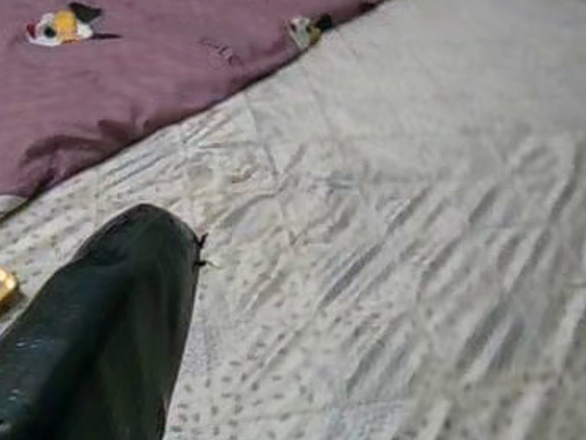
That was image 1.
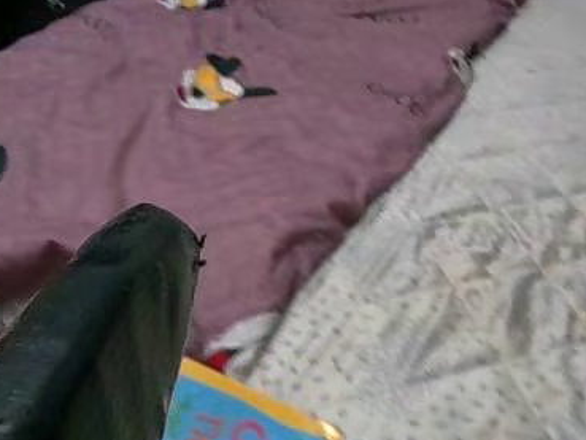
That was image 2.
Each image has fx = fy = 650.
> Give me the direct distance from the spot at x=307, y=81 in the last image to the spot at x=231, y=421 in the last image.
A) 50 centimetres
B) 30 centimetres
A
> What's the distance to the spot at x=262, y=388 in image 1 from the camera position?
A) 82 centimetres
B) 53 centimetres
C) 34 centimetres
B
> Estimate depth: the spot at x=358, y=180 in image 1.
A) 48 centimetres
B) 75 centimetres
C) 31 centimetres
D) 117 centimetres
B
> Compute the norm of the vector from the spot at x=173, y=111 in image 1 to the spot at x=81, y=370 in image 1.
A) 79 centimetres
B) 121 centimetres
A
